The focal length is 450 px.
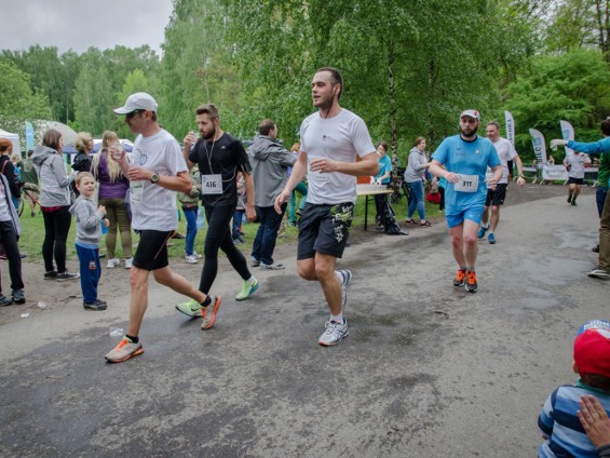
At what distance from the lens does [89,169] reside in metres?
7.51

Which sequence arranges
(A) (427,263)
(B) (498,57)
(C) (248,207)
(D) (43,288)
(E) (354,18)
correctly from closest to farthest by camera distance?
1. (C) (248,207)
2. (D) (43,288)
3. (A) (427,263)
4. (E) (354,18)
5. (B) (498,57)

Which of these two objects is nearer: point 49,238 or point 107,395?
point 107,395

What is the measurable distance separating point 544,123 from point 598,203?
21051mm

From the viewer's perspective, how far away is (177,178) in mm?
3788

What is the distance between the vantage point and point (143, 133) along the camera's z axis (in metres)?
3.87

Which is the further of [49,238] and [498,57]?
[498,57]

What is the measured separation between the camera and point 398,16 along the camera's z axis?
39.2ft

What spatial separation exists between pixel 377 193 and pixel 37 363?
7717 mm

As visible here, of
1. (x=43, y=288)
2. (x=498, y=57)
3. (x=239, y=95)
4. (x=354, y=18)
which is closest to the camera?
(x=43, y=288)

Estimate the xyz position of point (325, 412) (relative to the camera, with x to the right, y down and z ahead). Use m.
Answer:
(0.13, 1.19, 2.89)

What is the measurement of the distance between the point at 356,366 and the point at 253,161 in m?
4.71

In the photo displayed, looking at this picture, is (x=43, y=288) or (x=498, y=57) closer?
(x=43, y=288)

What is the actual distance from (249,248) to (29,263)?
3.87 m

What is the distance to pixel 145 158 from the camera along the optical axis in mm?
3890

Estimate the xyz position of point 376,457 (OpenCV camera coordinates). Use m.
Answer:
(0.39, 1.26, 2.46)

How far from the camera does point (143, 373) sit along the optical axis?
3.50 meters

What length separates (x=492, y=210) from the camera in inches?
350

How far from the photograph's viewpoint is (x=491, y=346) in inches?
155

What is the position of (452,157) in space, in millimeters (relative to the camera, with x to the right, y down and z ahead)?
(1895, -921, 5757)

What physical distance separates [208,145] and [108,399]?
2826mm

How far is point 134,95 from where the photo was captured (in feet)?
12.1

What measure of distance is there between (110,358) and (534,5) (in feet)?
63.7
